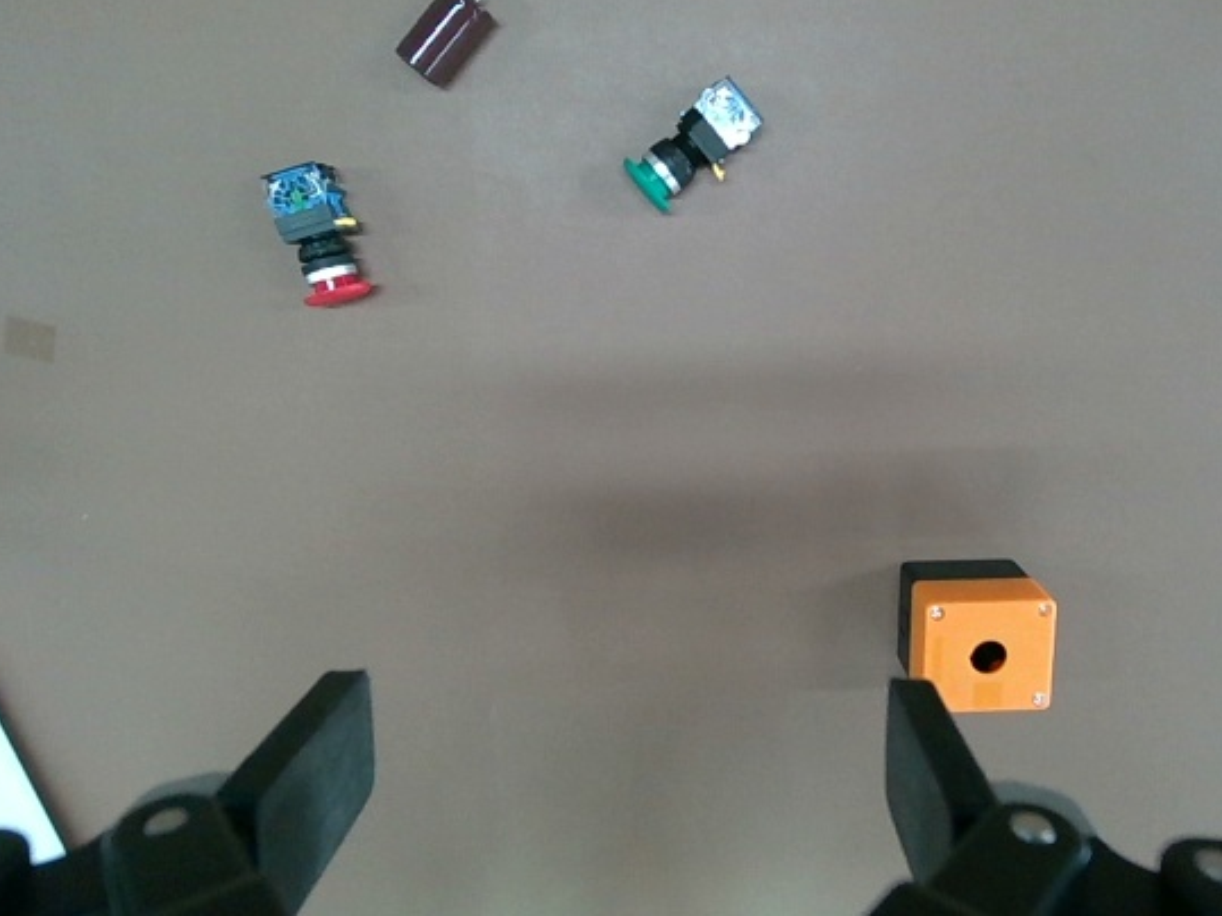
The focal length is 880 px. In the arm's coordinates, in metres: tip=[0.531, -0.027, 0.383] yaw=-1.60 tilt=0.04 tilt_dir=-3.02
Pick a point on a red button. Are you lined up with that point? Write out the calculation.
Red button: at (316, 236)
Going straight down, the gripper lands at: (667, 374)
Error right in the image ~ -0.200 m
Error up in the image ~ 0.087 m
Image right, in the arm's axes = (cos(yaw), sin(yaw)) = (cos(-1.60), sin(-1.60)) = (-0.029, -1.000)
Image up, in the arm's axes = (-sin(yaw), cos(yaw)) = (1.000, -0.029)
Move = error right * image right + error up * image up = -0.200 * (-0.029, -1.000) + 0.087 * (1.000, -0.029) = (0.093, 0.197) m
Target = tip + move = (0.531, -0.027) + (0.093, 0.197) = (0.624, 0.170) m
Length of the move = sqrt(0.093**2 + 0.197**2) = 0.218 m
Lined up (within 0.02 m)? 0.218 >= 0.02, so no
